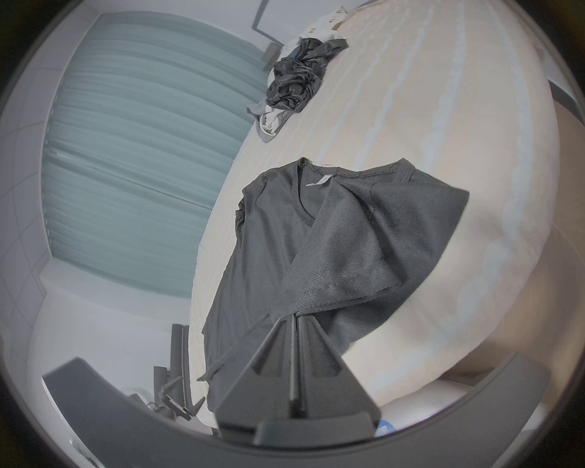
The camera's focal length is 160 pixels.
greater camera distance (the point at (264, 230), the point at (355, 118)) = point at (264, 230)
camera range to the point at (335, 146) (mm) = 200
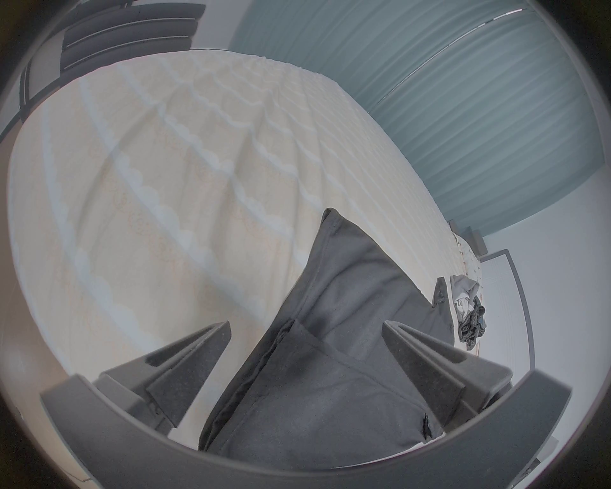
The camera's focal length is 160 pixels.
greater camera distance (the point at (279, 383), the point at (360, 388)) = point at (360, 388)
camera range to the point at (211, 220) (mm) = 131
